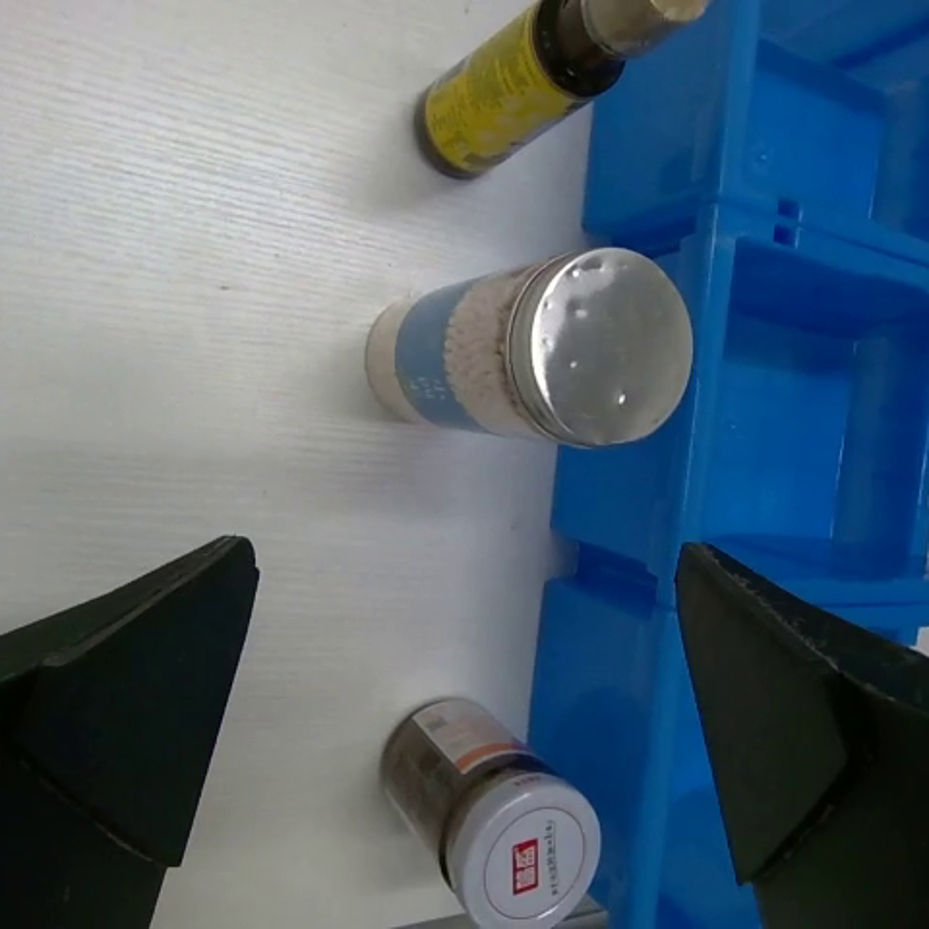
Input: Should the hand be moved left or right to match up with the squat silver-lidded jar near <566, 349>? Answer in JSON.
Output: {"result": "right"}
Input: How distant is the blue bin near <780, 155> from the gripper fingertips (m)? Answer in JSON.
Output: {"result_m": 0.382}
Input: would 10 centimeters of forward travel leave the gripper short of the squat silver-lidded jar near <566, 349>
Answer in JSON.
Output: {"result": false}
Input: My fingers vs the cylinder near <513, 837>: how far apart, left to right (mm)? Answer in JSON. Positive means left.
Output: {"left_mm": -15}
